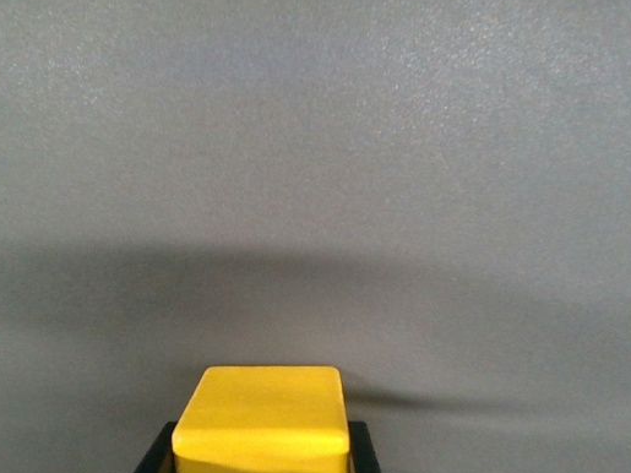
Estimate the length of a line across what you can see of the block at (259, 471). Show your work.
Physical size: about 4.9 cm
Opposite edges: (175, 471), (351, 471)
Size in pixels = 351 - 175 = 176 px
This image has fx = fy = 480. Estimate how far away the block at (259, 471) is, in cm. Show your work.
Depth = focal length * physical size / size in pixels = 480 * 4.9 / 176 = 13.4 cm
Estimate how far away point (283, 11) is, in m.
0.153
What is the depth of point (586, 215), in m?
0.160
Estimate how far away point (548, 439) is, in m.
0.178
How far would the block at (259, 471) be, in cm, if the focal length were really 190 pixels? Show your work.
Depth = focal length * physical size / size in pixels = 190 * 4.9 / 176 = 5.3 cm
